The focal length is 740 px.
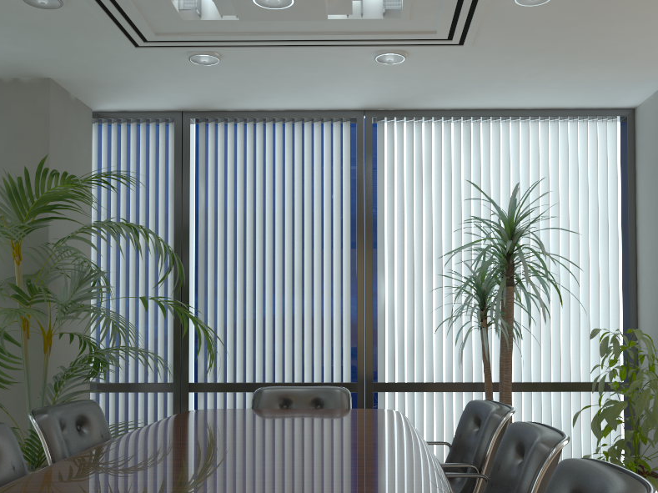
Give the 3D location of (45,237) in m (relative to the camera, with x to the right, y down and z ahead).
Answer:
(-2.02, -0.06, 5.37)

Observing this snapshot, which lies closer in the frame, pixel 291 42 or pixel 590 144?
pixel 291 42

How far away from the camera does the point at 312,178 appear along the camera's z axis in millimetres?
6325

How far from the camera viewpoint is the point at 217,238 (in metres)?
6.32

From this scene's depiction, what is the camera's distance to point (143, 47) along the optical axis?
4.84m

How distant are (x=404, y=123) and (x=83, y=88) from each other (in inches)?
101

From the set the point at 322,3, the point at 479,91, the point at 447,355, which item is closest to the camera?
the point at 322,3

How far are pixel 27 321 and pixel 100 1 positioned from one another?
1.85 meters

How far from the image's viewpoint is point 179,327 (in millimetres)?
6103

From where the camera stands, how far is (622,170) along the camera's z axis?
615cm

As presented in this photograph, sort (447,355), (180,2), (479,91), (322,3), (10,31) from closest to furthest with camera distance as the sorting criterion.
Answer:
1. (322,3)
2. (180,2)
3. (10,31)
4. (479,91)
5. (447,355)

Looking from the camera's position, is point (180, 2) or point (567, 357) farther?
point (567, 357)

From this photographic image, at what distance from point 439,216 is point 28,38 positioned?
130 inches

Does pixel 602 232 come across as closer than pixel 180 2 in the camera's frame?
No

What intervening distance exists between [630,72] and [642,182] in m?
1.05

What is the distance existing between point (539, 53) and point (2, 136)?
12.5ft

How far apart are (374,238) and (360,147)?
2.53 feet

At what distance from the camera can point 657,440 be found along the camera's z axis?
459 centimetres

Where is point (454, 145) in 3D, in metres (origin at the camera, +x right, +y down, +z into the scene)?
(1.07, -0.85, 6.25)

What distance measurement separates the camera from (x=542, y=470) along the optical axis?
2.51 m

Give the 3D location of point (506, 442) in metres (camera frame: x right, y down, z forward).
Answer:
(0.75, 0.83, 3.04)

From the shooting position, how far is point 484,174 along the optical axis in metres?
6.21

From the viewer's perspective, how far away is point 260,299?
6188 mm
